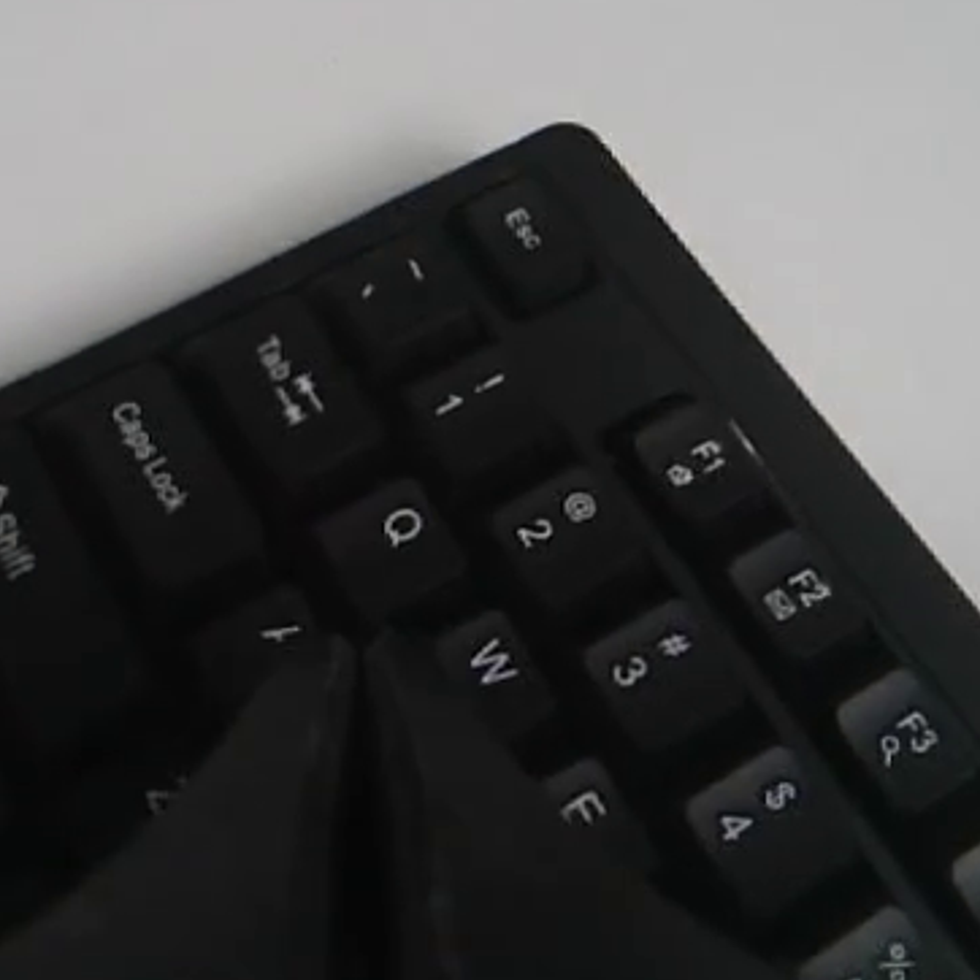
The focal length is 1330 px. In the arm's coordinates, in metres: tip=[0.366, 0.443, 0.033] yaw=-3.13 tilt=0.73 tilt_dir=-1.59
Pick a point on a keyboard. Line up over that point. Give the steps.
Keyboard: pixel (483, 423)
Spot straight below the gripper: (330, 841)
Gap right in the image ~ 0.018 m
Gap up in the image ~ 0.048 m
Image right, in the arm's axes = (cos(yaw), sin(yaw)) = (cos(-3.13), sin(-3.13)) = (-1.000, -0.012)
Image up, in the arm's axes = (-sin(yaw), cos(yaw)) = (0.012, -1.000)
Move = gap right * image right + gap up * image up = 0.018 * (-1.000, -0.012) + 0.048 * (0.012, -1.000) = (-0.017, -0.048) m
Goal = tip + move = (0.366, 0.443) + (-0.017, -0.048) = (0.349, 0.395) m
Length of the move = sqrt((-0.017)**2 + (-0.048)**2) = 0.051 m
Lined up already (within 0.02 m)? 0.051 >= 0.02, so no
